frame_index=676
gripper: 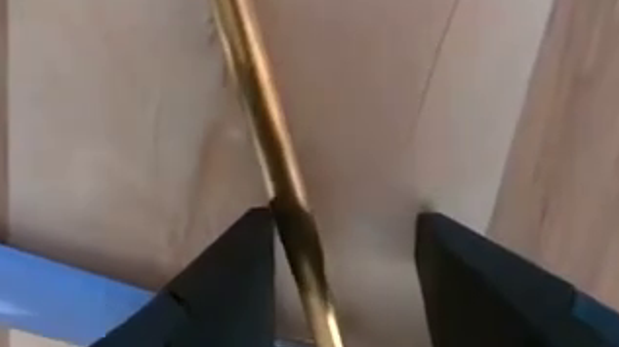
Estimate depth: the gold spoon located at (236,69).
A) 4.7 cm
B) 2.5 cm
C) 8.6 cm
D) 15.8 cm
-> C
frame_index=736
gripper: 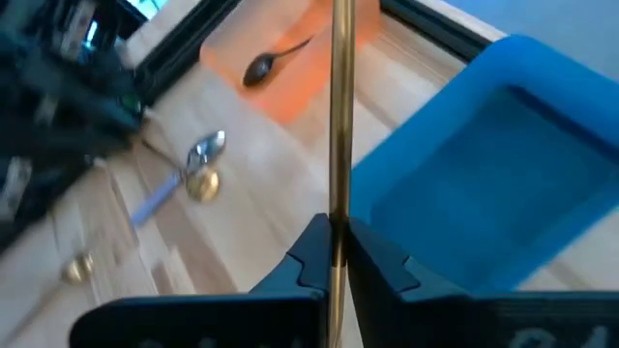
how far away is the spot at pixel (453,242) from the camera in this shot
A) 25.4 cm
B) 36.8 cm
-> A
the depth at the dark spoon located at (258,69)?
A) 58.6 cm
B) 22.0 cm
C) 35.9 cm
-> C
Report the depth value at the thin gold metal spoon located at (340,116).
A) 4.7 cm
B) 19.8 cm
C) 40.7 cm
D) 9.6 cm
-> D
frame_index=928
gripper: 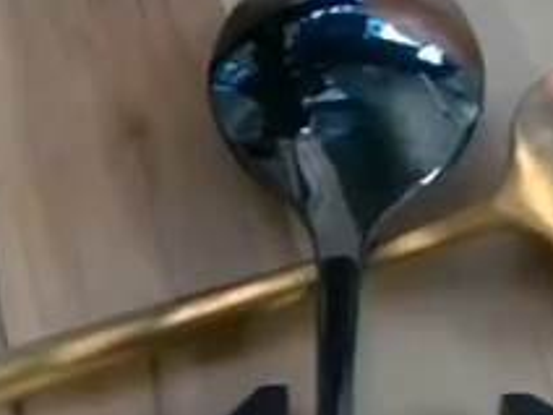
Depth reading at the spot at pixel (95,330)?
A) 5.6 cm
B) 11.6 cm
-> B
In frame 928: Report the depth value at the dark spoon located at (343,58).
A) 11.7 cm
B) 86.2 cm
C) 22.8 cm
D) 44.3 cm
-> A
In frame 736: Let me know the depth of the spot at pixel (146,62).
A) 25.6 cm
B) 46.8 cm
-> B
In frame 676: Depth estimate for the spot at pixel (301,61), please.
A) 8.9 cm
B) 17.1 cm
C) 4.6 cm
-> A
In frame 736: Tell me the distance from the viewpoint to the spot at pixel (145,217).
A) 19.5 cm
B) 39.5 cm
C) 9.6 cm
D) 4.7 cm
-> B
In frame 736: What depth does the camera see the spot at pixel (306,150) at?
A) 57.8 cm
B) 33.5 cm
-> B
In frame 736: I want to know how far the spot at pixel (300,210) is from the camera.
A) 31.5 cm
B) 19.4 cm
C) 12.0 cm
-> A
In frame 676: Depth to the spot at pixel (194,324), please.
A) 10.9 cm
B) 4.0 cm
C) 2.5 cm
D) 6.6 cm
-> D
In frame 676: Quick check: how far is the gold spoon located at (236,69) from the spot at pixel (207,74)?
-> 0.7 cm
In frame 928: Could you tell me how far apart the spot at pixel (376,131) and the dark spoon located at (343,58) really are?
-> 1.1 cm
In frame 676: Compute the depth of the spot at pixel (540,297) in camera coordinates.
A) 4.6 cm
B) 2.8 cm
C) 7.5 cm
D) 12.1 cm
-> C
